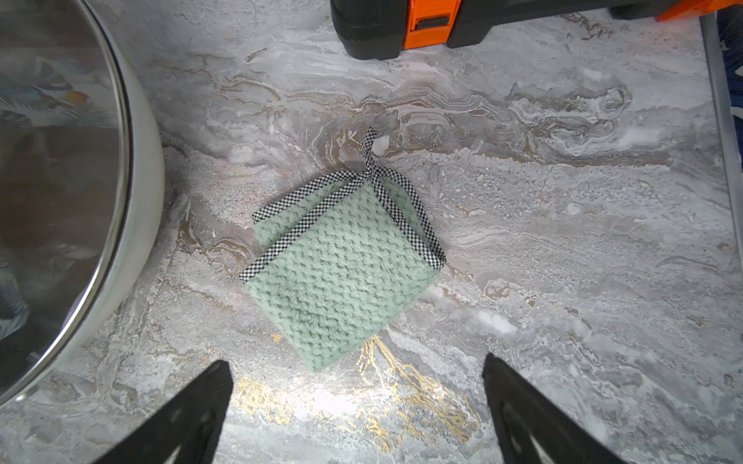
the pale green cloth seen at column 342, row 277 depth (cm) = 21.8
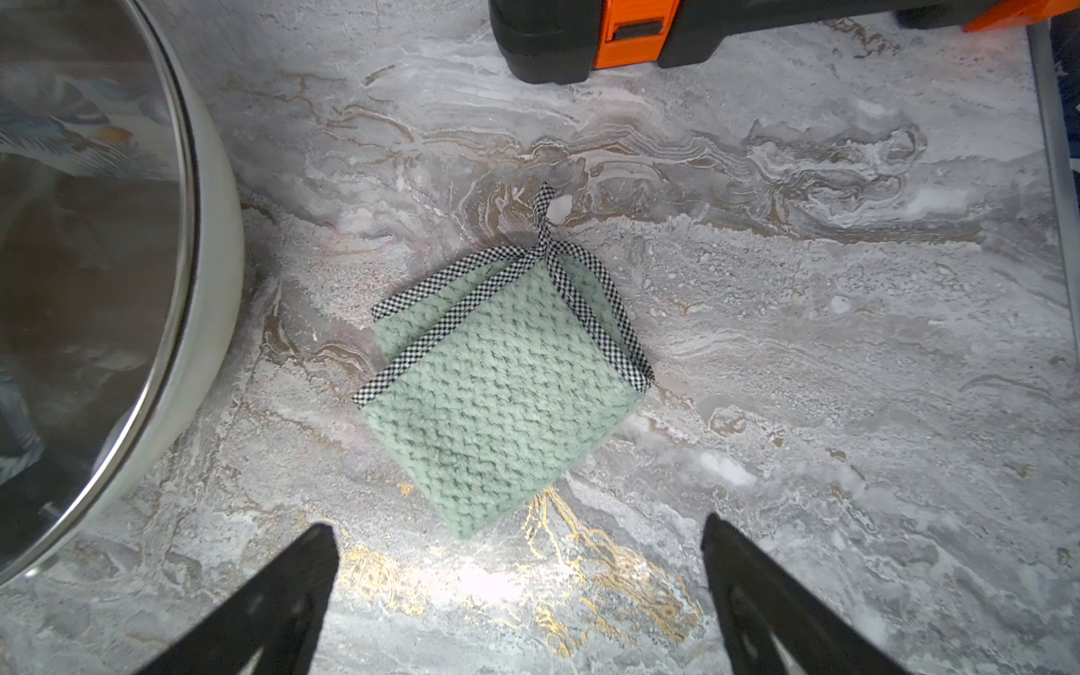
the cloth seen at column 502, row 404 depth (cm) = 21.7
